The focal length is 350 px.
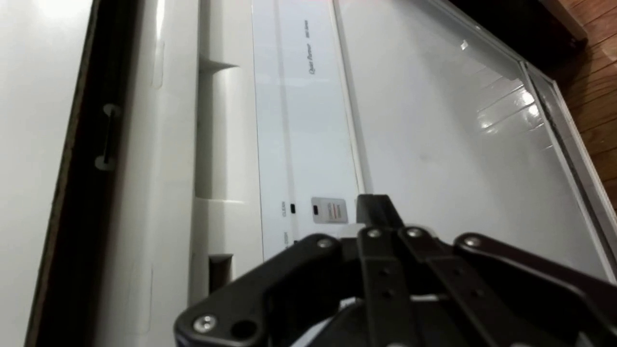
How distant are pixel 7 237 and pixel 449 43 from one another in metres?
0.514

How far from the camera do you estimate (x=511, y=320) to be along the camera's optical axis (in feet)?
0.251

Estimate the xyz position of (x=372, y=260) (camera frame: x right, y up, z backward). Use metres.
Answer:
(0.018, -0.025, -0.104)

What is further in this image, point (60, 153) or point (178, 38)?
point (178, 38)

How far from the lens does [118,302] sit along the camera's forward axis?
5.41 inches

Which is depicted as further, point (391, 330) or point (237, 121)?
point (237, 121)

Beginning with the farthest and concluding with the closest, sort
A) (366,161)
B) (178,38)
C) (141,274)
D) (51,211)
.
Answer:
(366,161) → (178,38) → (141,274) → (51,211)

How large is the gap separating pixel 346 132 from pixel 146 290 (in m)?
0.167

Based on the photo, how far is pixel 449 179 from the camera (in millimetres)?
340

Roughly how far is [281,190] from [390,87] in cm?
18.0

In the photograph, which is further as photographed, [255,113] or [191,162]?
[255,113]

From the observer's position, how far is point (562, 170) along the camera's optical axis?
0.572m

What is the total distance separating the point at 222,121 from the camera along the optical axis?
21.1 cm

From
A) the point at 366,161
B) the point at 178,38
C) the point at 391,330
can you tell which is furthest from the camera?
the point at 366,161

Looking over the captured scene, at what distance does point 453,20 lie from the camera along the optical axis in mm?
543

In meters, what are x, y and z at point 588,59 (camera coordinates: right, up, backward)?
(0.633, 0.268, -0.810)

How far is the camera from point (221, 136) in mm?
207

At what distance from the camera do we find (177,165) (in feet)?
0.550

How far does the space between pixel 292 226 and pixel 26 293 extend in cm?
12.3

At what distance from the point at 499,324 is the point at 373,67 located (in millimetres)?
287

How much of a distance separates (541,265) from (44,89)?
0.591ft

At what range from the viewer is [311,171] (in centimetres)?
22.5

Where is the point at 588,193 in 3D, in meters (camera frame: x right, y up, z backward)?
(0.472, -0.031, -0.604)
